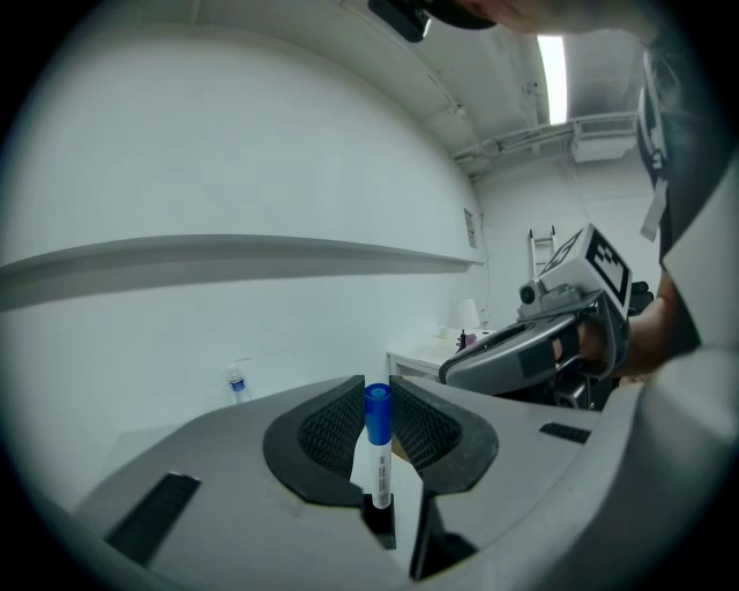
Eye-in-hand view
Operator: Where along the depth axis is the blue cap located at 377,428, counting from the camera? Roughly is fine.
Robot: 10cm.
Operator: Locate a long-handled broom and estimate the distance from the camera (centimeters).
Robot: Not in the image.
Operator: Point 372,256 farther than point 282,383 by? Roughly is fine.
Robot: 32cm.
